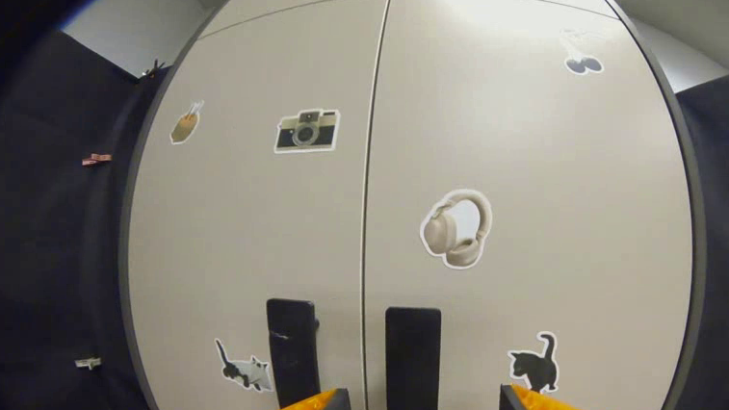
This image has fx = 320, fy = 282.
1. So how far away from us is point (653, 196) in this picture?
Roughly 154 millimeters.
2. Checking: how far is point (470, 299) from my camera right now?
The camera is 168 millimeters from point (470, 299).
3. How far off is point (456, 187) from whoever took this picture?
That's 188 millimeters.
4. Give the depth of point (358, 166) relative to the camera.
Roughly 206 millimeters.
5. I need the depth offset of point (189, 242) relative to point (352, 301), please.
About 45 millimeters further away.
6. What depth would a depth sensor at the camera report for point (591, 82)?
Point (591, 82) sits about 188 millimeters away.
